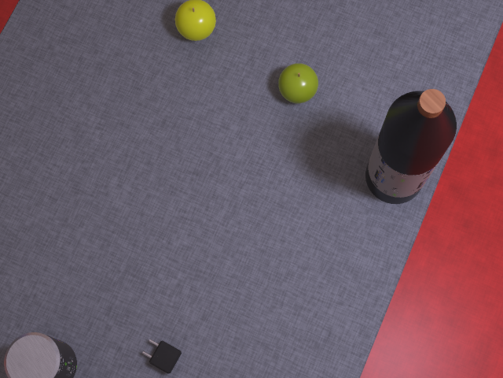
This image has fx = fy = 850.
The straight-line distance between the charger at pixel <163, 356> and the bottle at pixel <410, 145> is 0.46 m.
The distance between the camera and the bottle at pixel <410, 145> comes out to 1.03 m.
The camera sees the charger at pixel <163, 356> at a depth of 1.20 m.
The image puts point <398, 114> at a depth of 1.03 m.
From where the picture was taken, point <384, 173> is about 1.16 m away.
